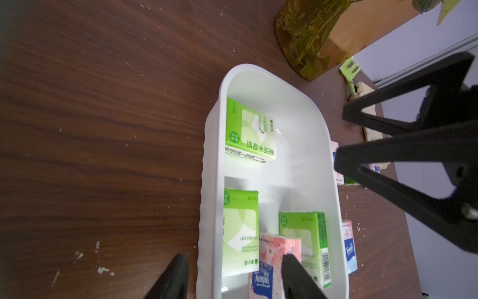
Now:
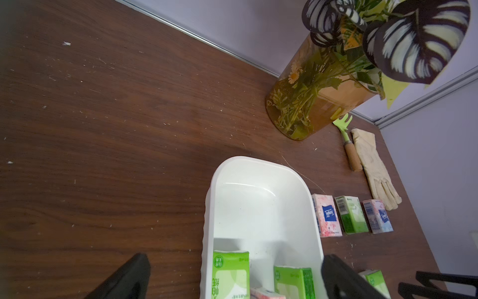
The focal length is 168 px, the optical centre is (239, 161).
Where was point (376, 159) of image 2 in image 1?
hidden
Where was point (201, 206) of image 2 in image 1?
[195, 129]
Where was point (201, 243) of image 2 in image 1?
[197, 173]
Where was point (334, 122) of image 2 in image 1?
[342, 69]
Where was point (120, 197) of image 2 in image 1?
[71, 93]
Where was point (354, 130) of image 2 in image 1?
[359, 84]
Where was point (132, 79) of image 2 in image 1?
out of view
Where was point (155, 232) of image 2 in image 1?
[131, 151]
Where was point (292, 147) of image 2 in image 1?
[300, 86]
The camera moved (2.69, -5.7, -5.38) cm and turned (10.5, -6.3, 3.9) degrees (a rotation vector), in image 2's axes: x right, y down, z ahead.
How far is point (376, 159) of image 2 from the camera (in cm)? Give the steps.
In image 1: hidden, so can't triangulate
Estimated depth: about 56.9 cm
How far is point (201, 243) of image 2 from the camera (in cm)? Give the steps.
In image 1: (197, 173)
Lens distortion: small, but non-square pixels can throw off triangulation
Estimated depth: about 22.8 cm
